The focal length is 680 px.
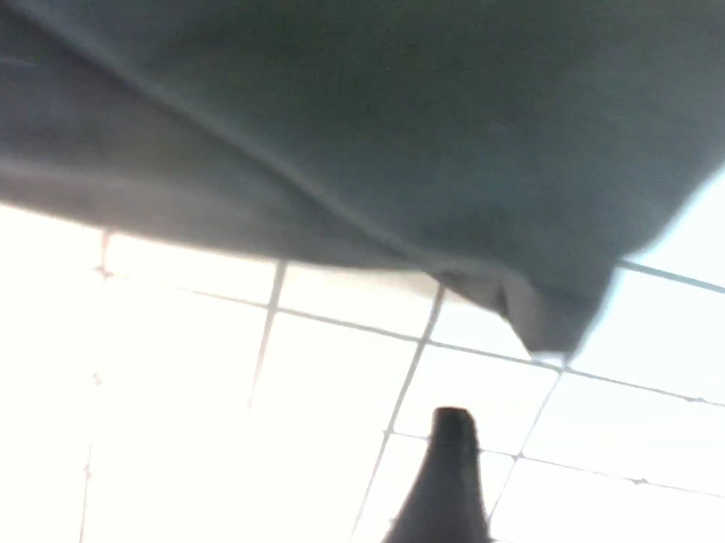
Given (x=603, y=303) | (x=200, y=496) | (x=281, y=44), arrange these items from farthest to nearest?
(x=200, y=496) > (x=603, y=303) > (x=281, y=44)

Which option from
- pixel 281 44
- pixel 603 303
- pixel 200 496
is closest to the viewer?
pixel 281 44

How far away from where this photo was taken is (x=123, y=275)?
201 mm

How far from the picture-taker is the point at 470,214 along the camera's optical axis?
18.7 cm

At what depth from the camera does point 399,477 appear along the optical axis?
240 mm

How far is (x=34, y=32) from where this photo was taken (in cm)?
16.9

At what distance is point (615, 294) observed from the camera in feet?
0.668

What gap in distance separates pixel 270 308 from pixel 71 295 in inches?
2.22

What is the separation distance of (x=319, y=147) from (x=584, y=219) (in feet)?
0.249

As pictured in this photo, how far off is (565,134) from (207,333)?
0.391 ft

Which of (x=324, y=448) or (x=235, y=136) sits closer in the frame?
(x=235, y=136)

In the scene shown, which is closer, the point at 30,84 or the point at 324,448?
the point at 30,84

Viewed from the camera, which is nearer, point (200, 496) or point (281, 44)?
point (281, 44)

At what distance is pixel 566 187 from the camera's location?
0.603 feet

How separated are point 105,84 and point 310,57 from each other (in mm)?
51

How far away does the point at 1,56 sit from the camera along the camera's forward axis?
171 millimetres

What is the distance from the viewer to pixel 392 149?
0.179 meters

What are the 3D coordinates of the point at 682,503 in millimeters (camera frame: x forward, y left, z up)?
(245, -118, -86)

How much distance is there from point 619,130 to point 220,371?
13.8cm

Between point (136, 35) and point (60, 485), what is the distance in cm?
15.8

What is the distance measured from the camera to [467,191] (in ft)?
0.604

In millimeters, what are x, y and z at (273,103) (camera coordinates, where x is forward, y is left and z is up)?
(173, 22, 42)

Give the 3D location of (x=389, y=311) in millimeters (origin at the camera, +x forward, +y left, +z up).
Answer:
(208, -8, -12)
